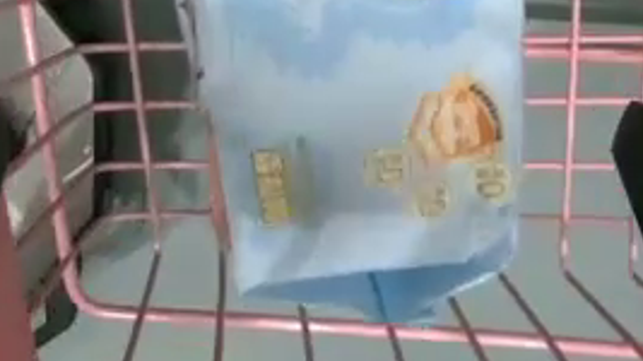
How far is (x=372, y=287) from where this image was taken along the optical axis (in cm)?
19.8

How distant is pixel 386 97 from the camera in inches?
7.10

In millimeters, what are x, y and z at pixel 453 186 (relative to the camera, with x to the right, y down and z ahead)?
(30, 1, 189)

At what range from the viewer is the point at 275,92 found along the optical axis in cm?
18.0

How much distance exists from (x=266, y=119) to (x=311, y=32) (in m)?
0.023

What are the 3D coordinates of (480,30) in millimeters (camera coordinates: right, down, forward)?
(34, -33, 178)

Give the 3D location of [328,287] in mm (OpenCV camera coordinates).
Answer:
(1, 27, 197)

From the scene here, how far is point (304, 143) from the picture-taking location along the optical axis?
7.23 inches

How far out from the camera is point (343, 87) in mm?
179

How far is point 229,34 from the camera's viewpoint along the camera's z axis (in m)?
0.177

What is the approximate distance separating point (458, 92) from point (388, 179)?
26 millimetres

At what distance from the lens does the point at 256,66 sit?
178 mm

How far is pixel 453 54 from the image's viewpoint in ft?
0.585

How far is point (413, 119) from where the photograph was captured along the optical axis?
18.3 centimetres
